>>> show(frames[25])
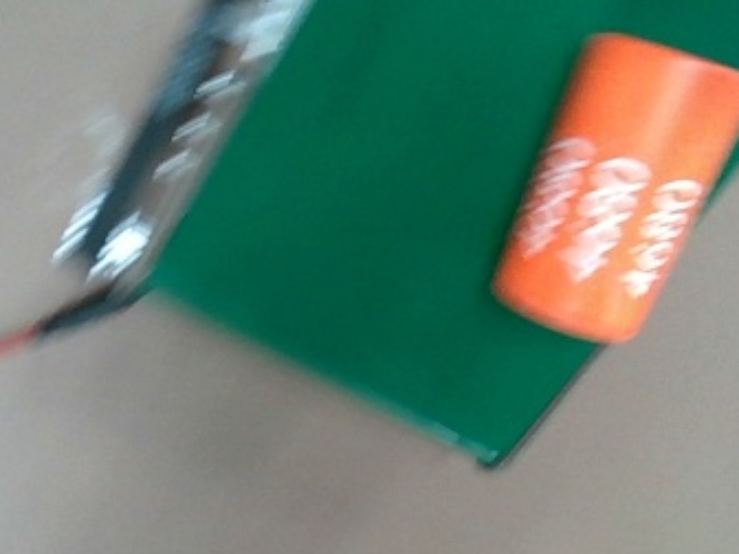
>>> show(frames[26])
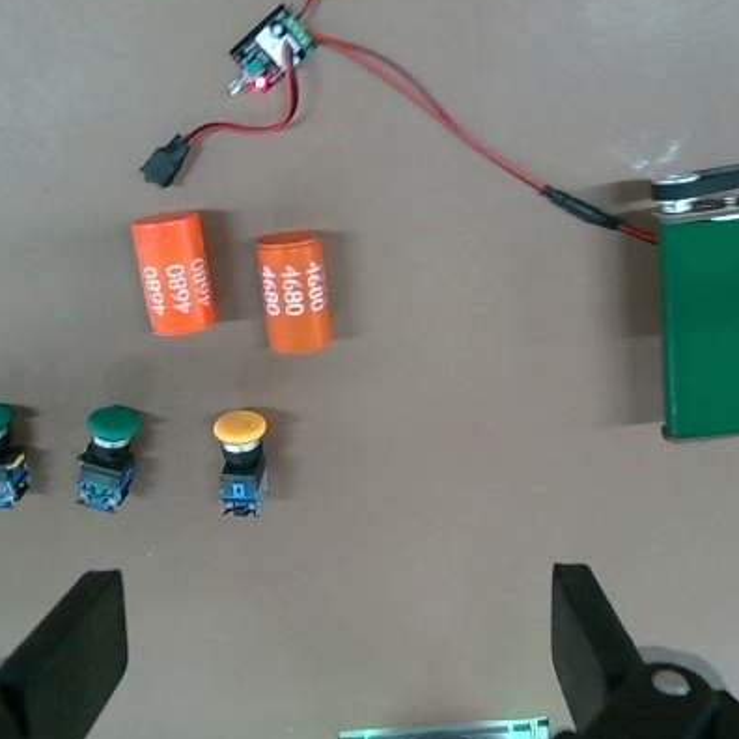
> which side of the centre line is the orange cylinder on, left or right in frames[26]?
Left.
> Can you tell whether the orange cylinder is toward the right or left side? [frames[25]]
Right.
